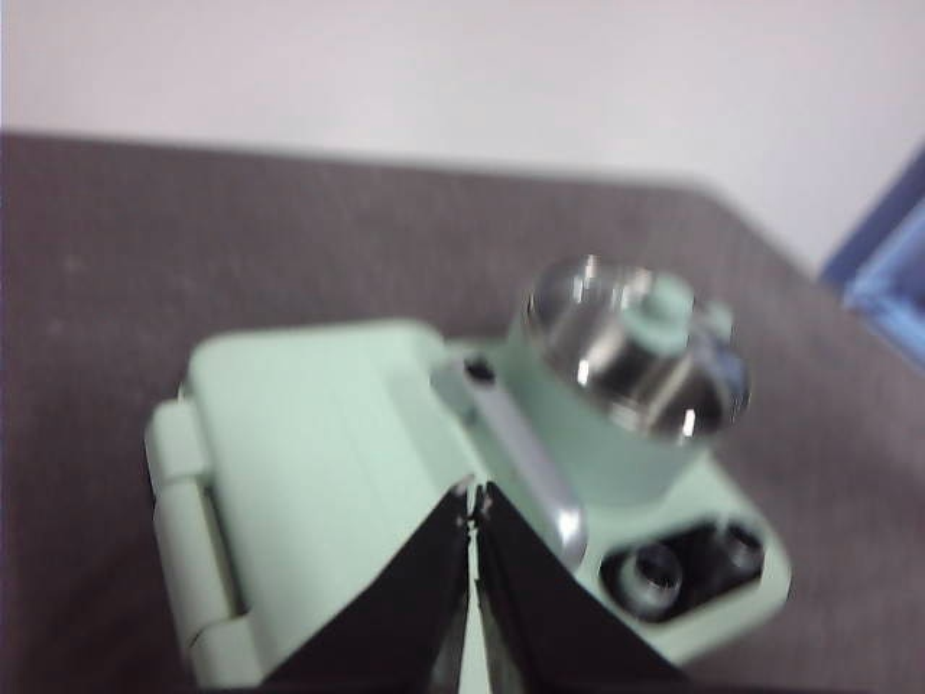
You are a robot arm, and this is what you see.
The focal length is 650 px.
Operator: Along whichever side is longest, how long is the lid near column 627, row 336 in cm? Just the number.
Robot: 15.3
